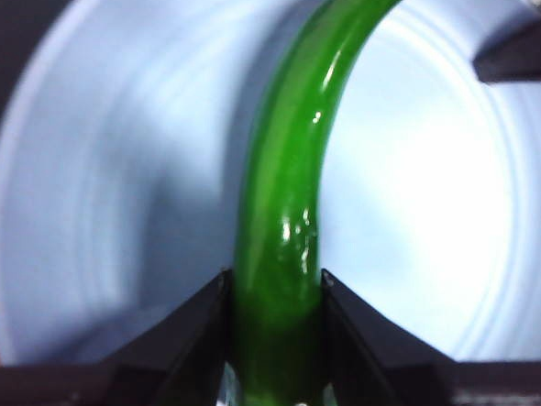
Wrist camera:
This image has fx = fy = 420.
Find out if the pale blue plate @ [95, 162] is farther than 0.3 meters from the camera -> Nope
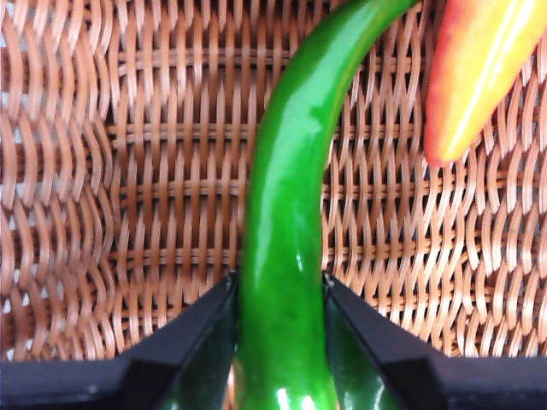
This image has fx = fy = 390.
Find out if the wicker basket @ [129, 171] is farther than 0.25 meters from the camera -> Nope
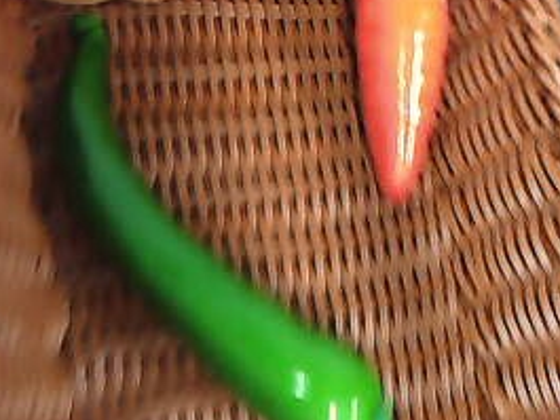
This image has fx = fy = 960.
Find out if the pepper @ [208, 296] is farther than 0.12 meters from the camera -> Yep
